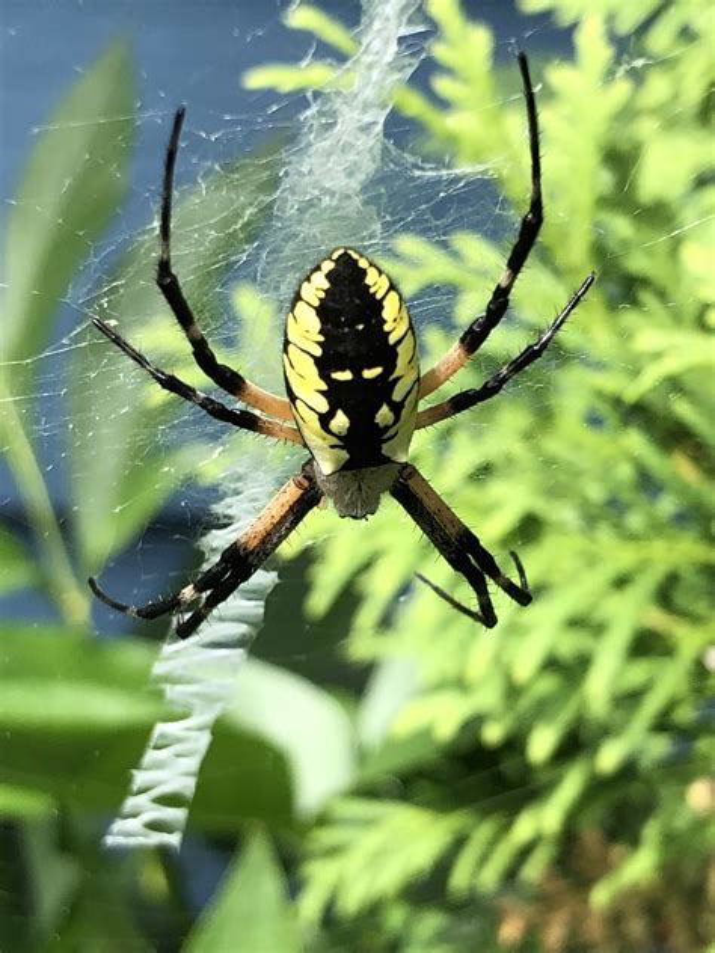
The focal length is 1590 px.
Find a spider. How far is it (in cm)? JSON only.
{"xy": [347, 406], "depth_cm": 14.2}
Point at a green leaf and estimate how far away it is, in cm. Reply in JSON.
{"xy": [124, 389], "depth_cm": 17.9}
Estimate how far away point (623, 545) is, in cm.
21.2
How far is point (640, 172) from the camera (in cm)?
19.9
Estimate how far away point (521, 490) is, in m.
0.211
